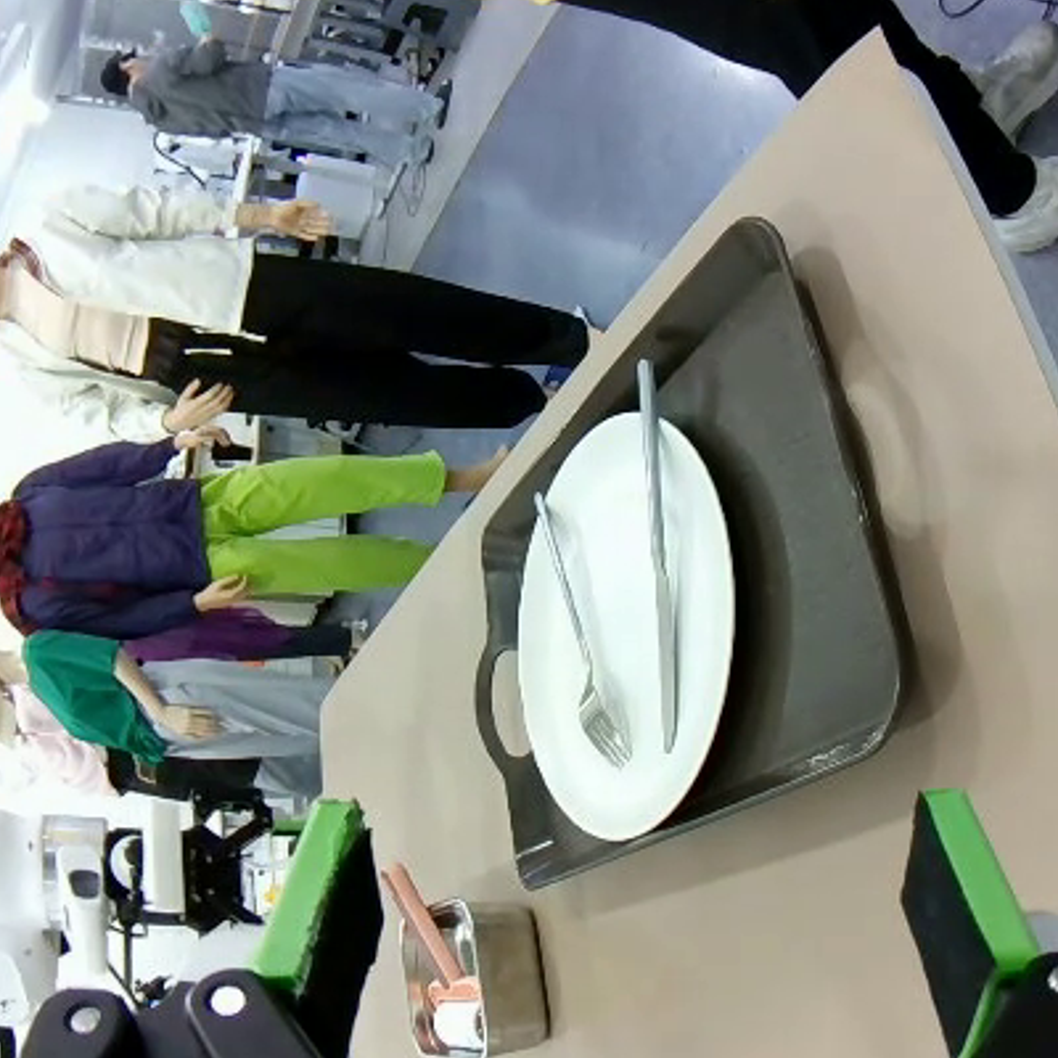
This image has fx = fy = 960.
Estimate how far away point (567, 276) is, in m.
2.752
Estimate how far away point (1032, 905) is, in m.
0.336
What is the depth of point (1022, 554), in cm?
36.1
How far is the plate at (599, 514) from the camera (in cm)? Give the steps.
Real size ≈ 26.0 cm
Edge pixels: (626, 413), (626, 839)
Size in the image = 839 - 413 = 426 px
Depth = focal length * real size / size in the image = 960 * 26.0 / 426 = 58.6 cm
